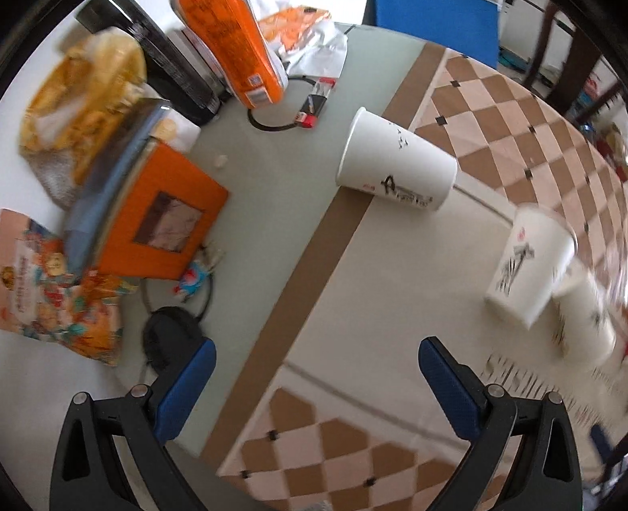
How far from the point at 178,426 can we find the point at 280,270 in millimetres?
175

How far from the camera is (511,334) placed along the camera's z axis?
0.179 metres

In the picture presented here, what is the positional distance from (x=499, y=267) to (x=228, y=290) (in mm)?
255

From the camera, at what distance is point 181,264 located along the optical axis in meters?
0.237

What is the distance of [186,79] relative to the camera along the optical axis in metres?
0.207

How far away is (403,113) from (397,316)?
0.724 ft

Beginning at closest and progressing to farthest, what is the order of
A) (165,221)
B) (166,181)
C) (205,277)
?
1. (166,181)
2. (165,221)
3. (205,277)

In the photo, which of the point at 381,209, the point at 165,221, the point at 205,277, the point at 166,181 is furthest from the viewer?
the point at 205,277

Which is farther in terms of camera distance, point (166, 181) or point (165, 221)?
point (165, 221)

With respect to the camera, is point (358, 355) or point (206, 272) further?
point (206, 272)

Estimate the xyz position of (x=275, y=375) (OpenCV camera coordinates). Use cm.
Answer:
(-3.7, 11.5, 21.6)

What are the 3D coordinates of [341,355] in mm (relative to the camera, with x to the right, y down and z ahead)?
(25, 90, 209)

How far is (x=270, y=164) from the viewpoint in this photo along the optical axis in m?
0.254

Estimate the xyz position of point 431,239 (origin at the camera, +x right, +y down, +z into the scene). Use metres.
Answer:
(0.109, -0.016, 0.211)

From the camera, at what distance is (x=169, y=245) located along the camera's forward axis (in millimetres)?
211

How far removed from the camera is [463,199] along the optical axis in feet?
0.688

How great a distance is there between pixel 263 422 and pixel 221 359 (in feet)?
0.265

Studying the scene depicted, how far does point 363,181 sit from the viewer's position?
0.187 metres

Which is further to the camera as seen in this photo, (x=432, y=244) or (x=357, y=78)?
(x=357, y=78)

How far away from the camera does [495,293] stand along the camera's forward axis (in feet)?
0.505

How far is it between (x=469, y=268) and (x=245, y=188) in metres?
0.242

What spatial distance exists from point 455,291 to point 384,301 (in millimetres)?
69

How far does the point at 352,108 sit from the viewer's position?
24.8 centimetres
